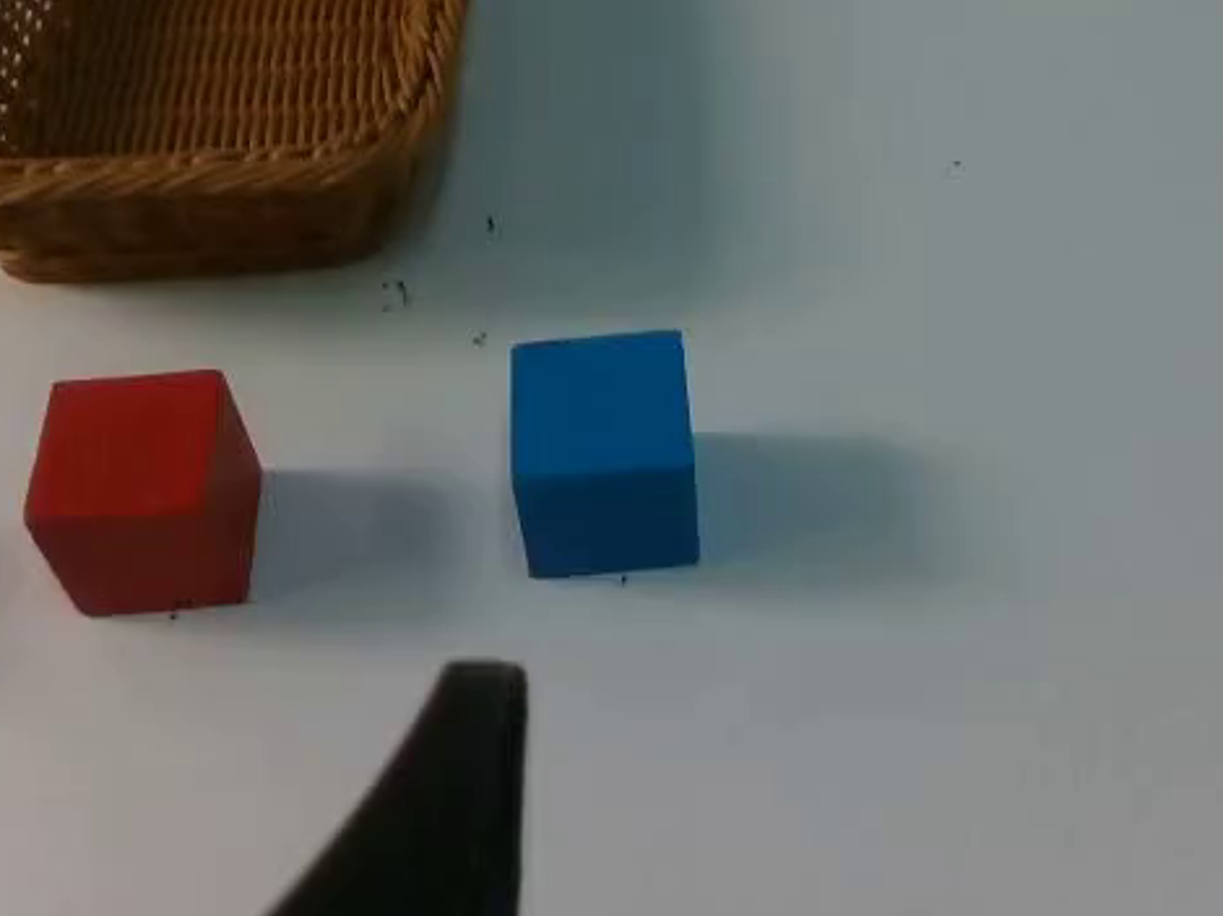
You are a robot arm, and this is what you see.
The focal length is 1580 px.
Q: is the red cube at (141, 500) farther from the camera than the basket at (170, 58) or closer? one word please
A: Closer.
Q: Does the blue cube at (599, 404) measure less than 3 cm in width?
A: Nope.
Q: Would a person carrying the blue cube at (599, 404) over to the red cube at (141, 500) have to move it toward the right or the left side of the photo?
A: Left.
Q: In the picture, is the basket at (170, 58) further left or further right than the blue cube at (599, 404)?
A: Left.
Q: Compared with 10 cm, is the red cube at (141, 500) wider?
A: Nope.
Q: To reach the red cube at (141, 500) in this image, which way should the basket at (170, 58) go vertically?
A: Down.
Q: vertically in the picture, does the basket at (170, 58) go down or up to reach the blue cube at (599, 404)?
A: Down.
